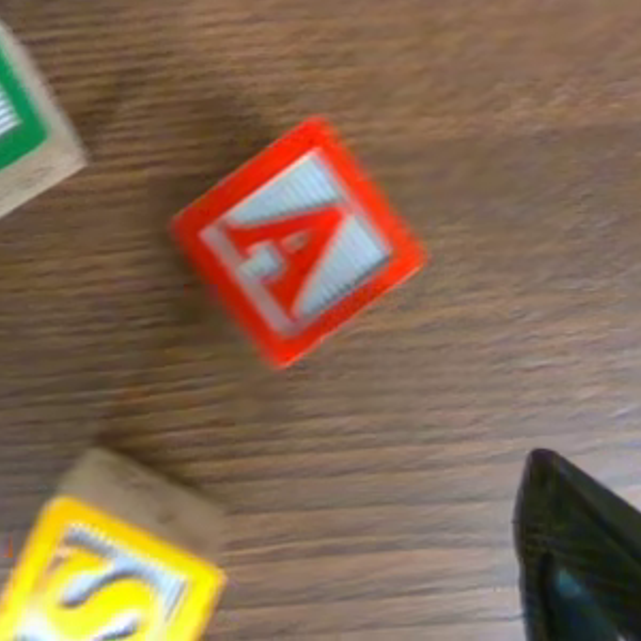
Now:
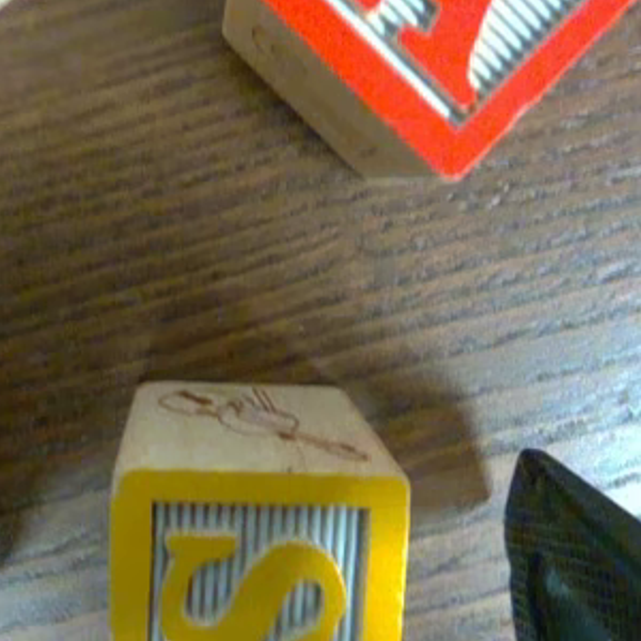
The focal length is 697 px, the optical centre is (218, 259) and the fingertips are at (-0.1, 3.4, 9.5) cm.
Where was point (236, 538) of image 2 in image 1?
[106, 564]
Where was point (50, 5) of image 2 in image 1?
[73, 196]
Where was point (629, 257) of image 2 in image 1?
[443, 429]
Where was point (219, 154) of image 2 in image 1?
[166, 310]
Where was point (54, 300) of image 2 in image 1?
[38, 389]
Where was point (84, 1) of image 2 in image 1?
[96, 197]
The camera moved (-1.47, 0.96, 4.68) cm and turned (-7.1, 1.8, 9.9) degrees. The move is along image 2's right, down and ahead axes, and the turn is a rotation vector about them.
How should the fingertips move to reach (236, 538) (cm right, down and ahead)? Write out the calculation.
In image 1: (106, 564)
Lens distortion: small
Without the rotation = (106, 564) rotated by (7.1, -1.8, -9.9) degrees = (134, 483)
Shift in x = 134 - 236 = -102 px
Pixels from centre = 134 - 218 = -84 px
Depth = (focal length * move right - pixels from centre * move ahead) / shift = (697 * (-1.47) - (-84) * 4.68) / (-102) = (-1024.59 - (-393.12)) / (-102) = -631.47 / (-102) = 6.2 cm
Right of the camera = (x - centre x) * depth / focal length = (236 - 218) * 6.2 / 697 = 0.2 cm
Down from the camera = (y - centre y) * depth / focal length = (538 - 259) * 6.2 / 697 = 2.5 cm
From the fingertips = (right, down, depth) - fingertips = (0.2, 2.5, 6.2) - (-0.1, 3.4, 9.5) = (0.3, -0.9, -3.3) cm
Would closing now pinch that exact spot? no
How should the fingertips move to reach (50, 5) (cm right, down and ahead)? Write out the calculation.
In image 1: (73, 196)
Lens distortion: small
Without the rotation = (73, 196) rotated by (7.1, -1.8, -9.9) degrees = (31, 136)
Shift in y = 136 - 5 = 131 px
Pixels from centre = 136 - 259 = -123 px
Depth = (focal length * move down - pixels from centre * move ahead) / shift = (697 * 0.96 - (-123) * 4.68) / 131 = (669.12 - (-575.64)) / 131 = 1244.76 / 131 = 9.5 cm
Right of the camera = (x - centre x) * depth / focal length = (50 - 218) * 9.5 / 697 = -2.3 cm
Down from the camera = (y - centre y) * depth / focal length = (5 - 259) * 9.5 / 697 = -3.5 cm
From the fingertips = (right, down, depth) - fingertips = (-2.3, -3.5, 9.5) - (-0.1, 3.4, 9.5) = (-2.2, -6.9, 0.0) cm
Would closing now pinch that exact spot? no
